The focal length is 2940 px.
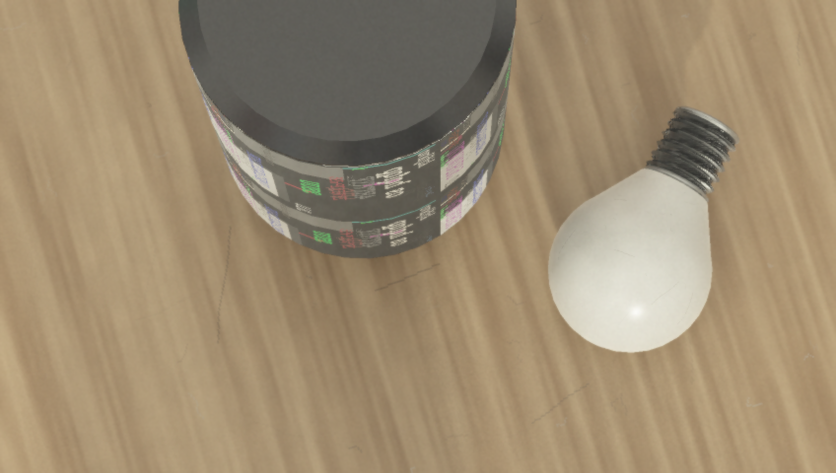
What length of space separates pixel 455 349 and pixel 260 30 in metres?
0.14

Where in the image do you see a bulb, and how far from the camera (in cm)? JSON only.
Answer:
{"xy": [644, 242], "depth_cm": 64.7}

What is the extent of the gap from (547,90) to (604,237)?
0.06m

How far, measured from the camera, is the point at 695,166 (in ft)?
2.17

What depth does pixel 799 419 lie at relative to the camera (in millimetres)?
677

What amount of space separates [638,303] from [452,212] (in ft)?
0.16

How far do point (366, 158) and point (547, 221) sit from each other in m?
0.13

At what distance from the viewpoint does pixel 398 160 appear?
57.0 centimetres

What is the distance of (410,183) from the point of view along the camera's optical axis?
59.8 cm

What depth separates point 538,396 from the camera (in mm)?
678

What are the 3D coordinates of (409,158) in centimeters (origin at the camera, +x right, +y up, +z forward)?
(-0.2, 1.5, 57.1)

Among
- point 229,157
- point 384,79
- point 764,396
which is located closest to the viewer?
point 384,79

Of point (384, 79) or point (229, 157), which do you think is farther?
point (229, 157)

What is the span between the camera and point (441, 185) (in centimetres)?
61.8

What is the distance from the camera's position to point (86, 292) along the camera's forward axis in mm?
683

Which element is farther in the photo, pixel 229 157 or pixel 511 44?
pixel 229 157

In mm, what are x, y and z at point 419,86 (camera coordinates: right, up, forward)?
(0, 29, 565)

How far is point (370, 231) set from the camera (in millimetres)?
642
